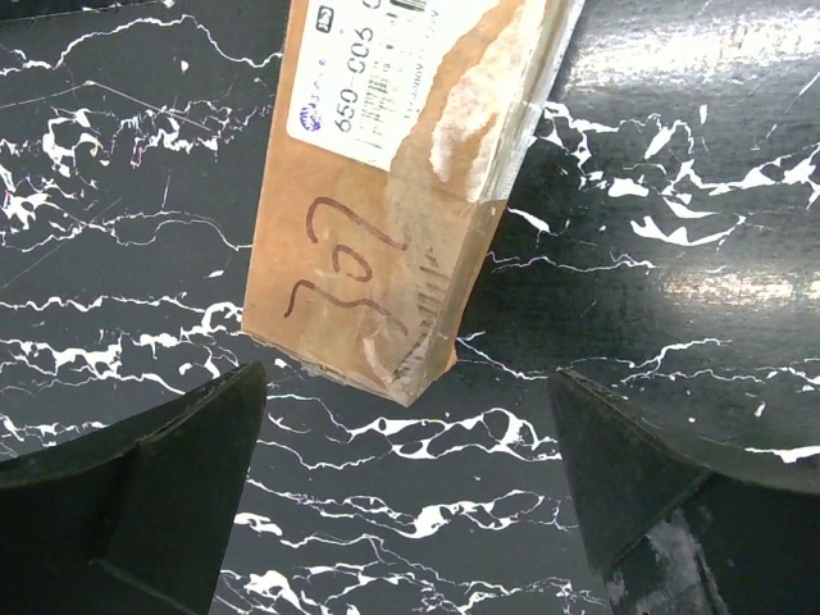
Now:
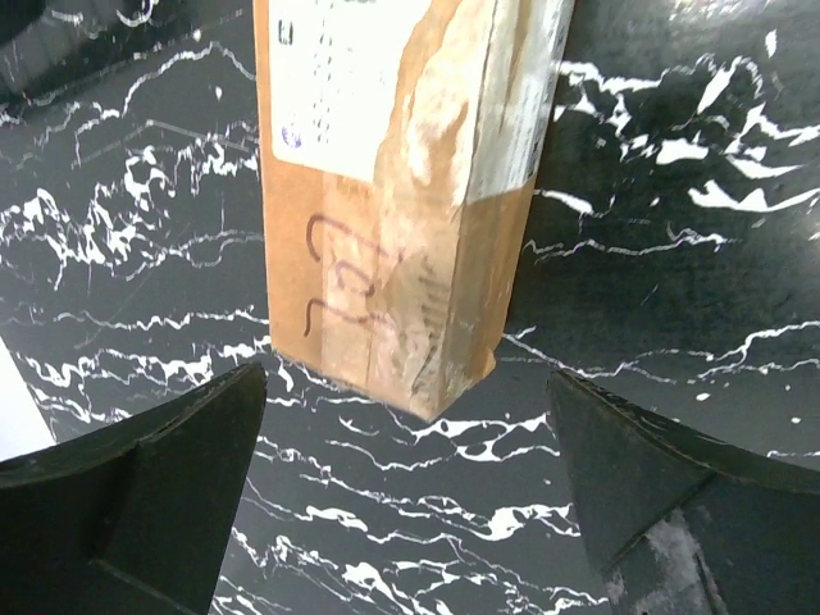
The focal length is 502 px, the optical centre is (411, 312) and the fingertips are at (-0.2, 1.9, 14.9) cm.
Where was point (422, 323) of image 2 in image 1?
[416, 310]
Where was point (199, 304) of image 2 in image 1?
[117, 286]
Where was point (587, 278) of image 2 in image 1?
[537, 289]
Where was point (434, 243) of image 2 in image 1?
[442, 236]
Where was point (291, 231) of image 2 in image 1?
[290, 210]
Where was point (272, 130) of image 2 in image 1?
[289, 108]
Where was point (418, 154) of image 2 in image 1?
[440, 152]
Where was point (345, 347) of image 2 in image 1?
[328, 331]
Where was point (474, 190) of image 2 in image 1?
[486, 192]
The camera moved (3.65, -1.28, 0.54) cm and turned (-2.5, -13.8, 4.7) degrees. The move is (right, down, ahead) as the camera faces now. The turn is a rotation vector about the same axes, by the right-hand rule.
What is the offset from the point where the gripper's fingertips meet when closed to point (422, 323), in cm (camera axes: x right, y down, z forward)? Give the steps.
Match in image 1: (416, 310)
Lens distortion: small
Without the rotation = (416, 310) rotated by (2.5, 13.8, -4.7) degrees = (538, 282)
Parallax in x = 538 − 422 = 116 px
Pixels from centre = 538 − 411 = 127 px
Depth = (focal length × move right − pixels from centre × move ahead) / parallax = (502 × 3.65 − 127 × 0.54) / 116 = (1832.3 − 68.58) / 116 = 1763.72 / 116 = 15.2 cm
Right of the camera = (x − centre x) × depth / focal length = (422 − 411) × 15.2 / 502 = 0.3 cm
Down from the camera = (y − centre y) × depth / focal length = (323 − 312) × 15.2 / 502 = 0.3 cm
Offset = (right, down, depth) − fingertips = (0.3, 0.3, 15.2) − (-0.2, 1.9, 14.9) = (0.5, -1.6, 0.3) cm
Is that point where the fingertips would close? maybe
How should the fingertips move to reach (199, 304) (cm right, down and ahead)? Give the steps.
Match in image 1: (117, 286)
Lens distortion: small
Without the rotation = (117, 286) rotated by (2.5, 13.8, -4.7) degrees = (259, 285)
Parallax in x = 259 − 199 = 60 px
Pixels from centre = 259 − 411 = -152 px
Depth = (focal length × move right − pixels from centre × move ahead) / parallax = (502 × 3.65 − (-152) × 0.54) / 60 = (1832.3 − (-82.08)) / 60 = 1914.38 / 60 = 31.9 cm
Right of the camera ≈ -13.6 cm
Down from the camera ≈ -0.5 cm
Offset = (right, down, depth) − fingertips = (-13.6, -0.5, 31.9) − (-0.2, 1.9, 14.9) = (-13.4, -2.4, 17.0) cm
Is that point where the fingertips would close? no
